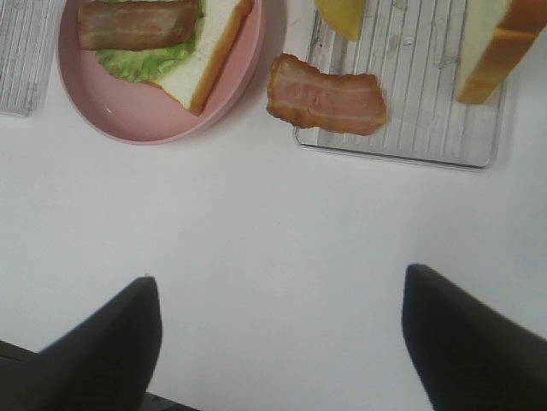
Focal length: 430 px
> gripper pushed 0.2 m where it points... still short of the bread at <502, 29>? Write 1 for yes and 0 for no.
0
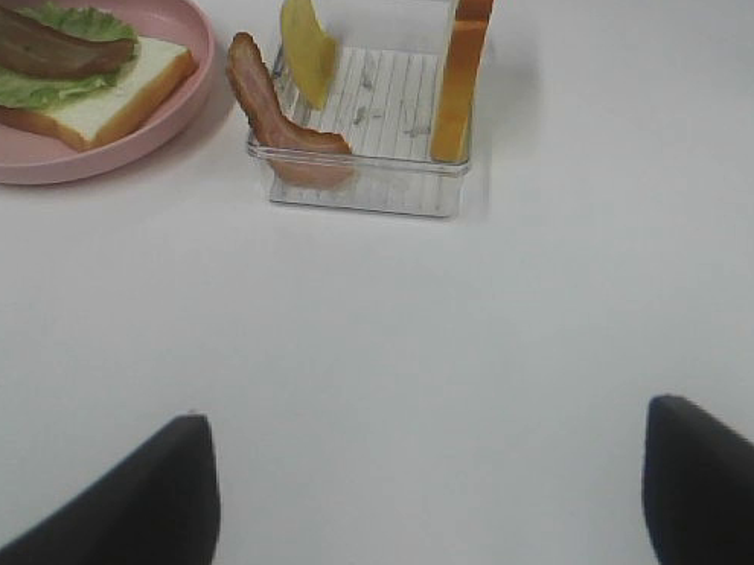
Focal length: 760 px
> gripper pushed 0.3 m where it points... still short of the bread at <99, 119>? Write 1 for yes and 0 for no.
1
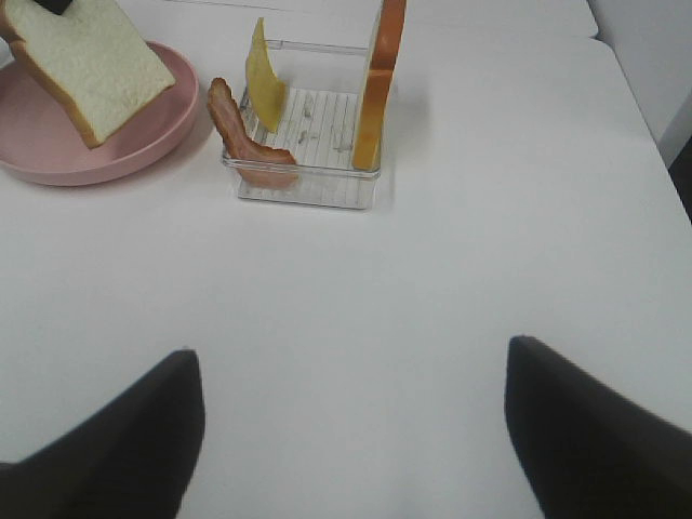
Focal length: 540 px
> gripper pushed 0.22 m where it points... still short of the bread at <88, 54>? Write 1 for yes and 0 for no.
1
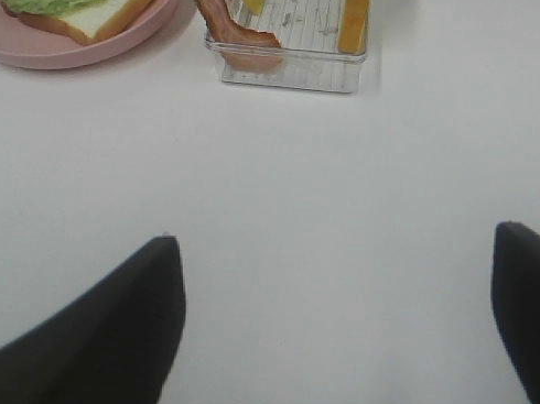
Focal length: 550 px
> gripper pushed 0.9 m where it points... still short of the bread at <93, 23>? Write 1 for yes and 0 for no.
0
